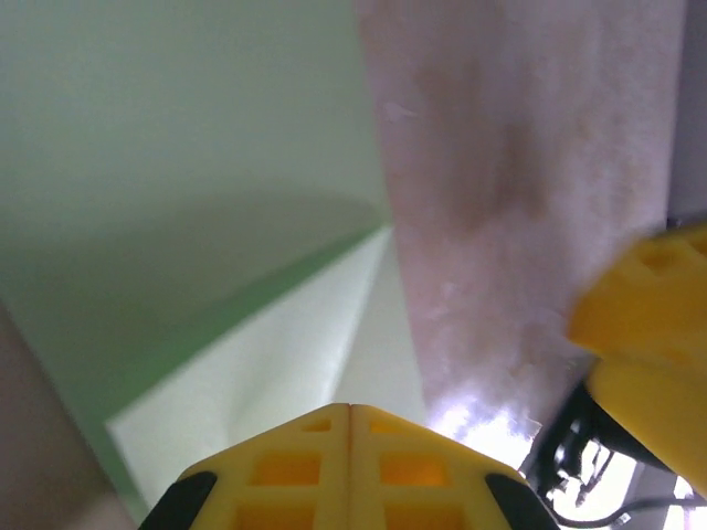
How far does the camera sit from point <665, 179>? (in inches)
17.6 in
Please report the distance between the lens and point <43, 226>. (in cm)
7.4 cm
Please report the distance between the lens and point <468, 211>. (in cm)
17.4 cm
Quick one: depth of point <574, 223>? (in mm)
266 mm
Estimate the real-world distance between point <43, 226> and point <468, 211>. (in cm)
14.3 cm
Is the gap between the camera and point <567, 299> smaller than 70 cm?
Yes
